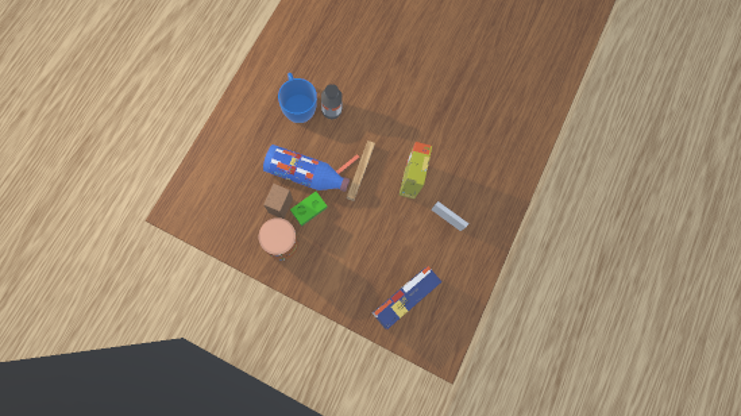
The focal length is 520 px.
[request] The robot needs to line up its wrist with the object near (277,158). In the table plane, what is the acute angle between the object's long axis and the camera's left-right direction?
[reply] 19 degrees
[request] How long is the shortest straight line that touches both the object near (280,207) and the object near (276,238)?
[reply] 0.6 inches
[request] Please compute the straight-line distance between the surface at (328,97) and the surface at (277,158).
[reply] 6.8 inches
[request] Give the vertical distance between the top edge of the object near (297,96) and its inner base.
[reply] 2.7 inches
